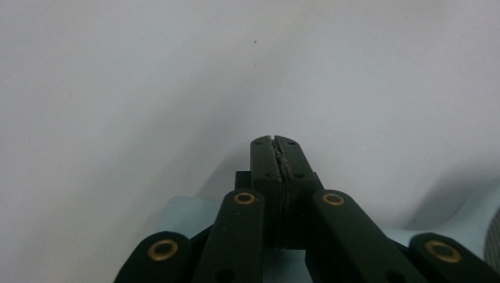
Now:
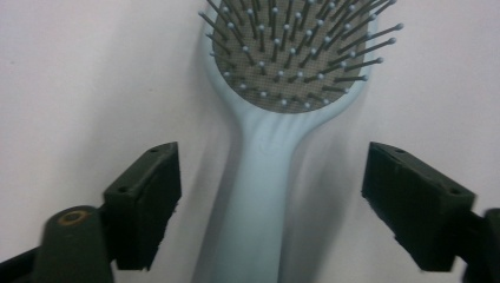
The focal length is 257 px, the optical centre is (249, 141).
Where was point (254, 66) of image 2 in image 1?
out of view
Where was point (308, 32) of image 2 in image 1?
out of view
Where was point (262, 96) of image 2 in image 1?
out of view
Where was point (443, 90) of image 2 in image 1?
out of view
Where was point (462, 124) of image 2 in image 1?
out of view
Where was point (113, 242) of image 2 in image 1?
on the gripper
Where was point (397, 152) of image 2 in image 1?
on the gripper
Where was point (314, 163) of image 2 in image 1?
out of view
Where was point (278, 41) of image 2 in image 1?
out of view
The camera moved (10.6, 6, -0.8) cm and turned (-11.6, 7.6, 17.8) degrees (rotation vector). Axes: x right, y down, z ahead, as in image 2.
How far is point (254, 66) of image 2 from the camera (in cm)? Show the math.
In image 1: out of view, so can't triangulate
Estimated depth ≈ 8.8 cm
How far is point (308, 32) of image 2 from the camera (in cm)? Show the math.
In image 1: out of view, so can't triangulate
Estimated depth ≈ 8.4 cm
